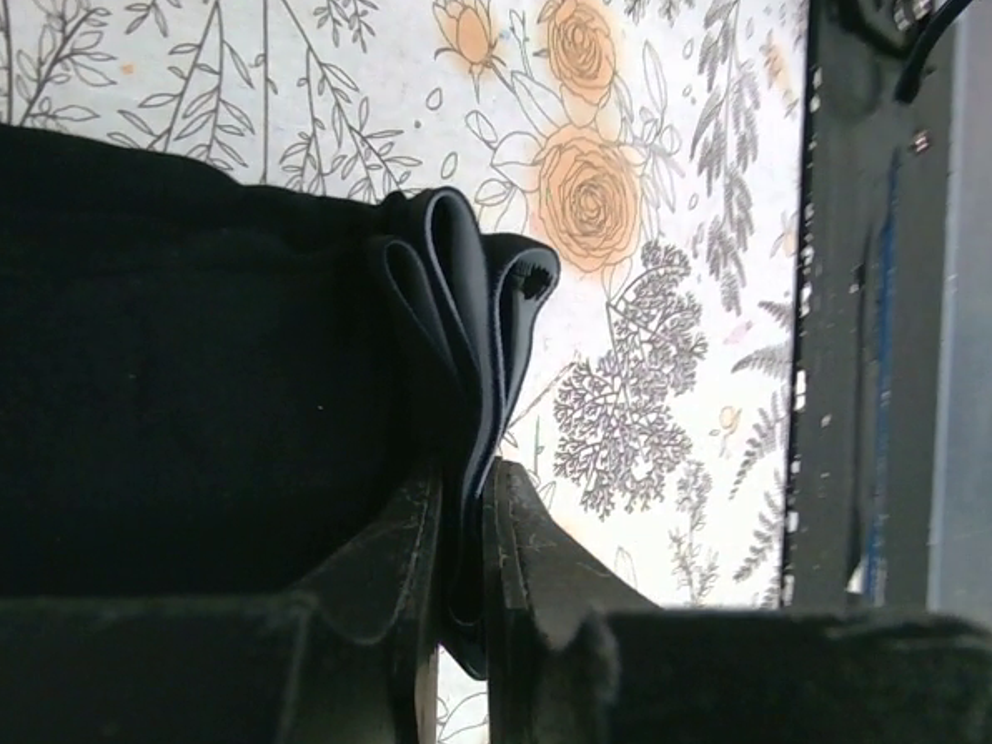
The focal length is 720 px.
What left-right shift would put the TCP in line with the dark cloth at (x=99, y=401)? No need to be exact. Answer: Just about 6 cm left.
